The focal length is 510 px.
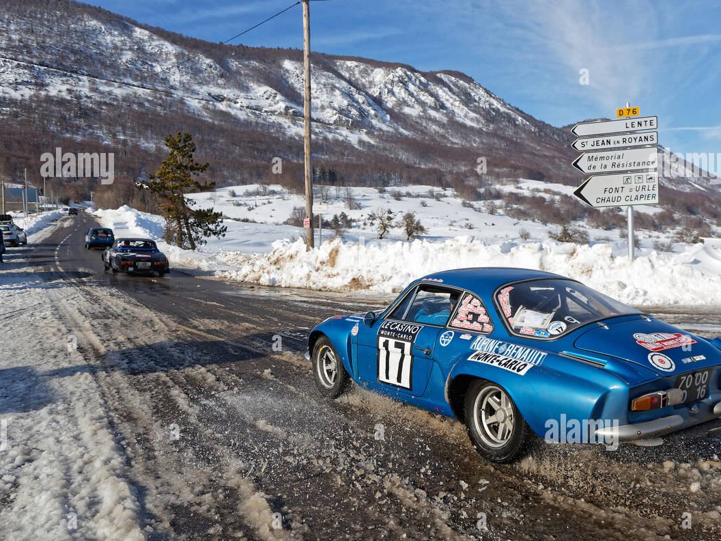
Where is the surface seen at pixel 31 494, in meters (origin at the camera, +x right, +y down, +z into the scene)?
(-2.06, 1.41, 3.25)

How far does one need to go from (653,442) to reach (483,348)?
1.19 m

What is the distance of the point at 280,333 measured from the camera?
833 cm

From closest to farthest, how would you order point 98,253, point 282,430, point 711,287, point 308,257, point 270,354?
point 282,430, point 270,354, point 711,287, point 308,257, point 98,253

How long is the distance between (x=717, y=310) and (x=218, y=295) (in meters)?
11.4

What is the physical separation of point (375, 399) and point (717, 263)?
11.8 metres

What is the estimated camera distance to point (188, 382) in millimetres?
5764

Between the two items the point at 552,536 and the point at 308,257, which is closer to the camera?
the point at 552,536

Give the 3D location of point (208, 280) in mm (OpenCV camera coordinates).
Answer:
(-5180, 348, 17745)

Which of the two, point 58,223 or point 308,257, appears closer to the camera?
point 308,257

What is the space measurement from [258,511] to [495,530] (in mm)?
1372

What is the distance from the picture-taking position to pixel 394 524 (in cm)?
284

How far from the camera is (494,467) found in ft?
11.6

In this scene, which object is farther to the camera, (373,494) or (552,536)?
(373,494)

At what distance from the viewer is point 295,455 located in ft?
12.5

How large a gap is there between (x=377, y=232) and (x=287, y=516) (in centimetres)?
4233

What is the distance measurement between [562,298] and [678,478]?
1.44 metres

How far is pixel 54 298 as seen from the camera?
12.5 meters

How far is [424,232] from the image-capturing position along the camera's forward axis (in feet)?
142

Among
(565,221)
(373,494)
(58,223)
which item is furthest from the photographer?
(58,223)

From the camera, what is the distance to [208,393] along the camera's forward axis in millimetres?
5387

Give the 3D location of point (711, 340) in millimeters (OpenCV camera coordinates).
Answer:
(2733, 544, 3873)

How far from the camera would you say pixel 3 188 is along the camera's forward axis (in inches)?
3019
